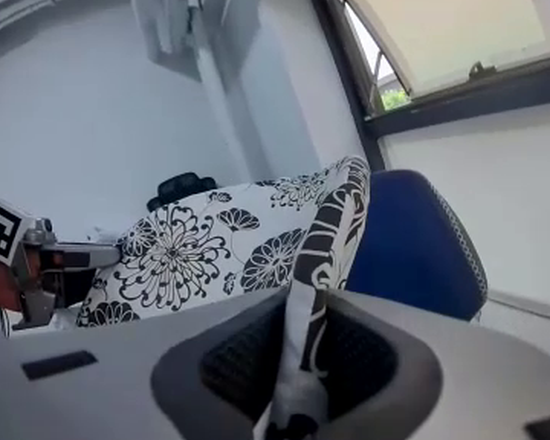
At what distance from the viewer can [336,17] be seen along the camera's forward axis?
0.718m

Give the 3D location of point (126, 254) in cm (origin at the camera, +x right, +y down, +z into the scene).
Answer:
(-22.1, 5.8, 32.8)

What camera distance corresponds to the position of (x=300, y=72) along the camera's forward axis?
0.787 meters

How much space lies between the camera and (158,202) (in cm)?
145.5

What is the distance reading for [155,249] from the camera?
318 millimetres

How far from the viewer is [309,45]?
2.538ft

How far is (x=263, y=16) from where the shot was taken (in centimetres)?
71.0

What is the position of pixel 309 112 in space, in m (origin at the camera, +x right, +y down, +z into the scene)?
(0.128, -0.416, 0.820)

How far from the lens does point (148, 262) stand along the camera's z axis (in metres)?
0.316

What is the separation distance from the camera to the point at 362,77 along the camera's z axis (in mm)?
782

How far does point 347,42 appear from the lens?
0.746m

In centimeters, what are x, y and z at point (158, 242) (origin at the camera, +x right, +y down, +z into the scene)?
(-16.4, 3.5, 32.1)
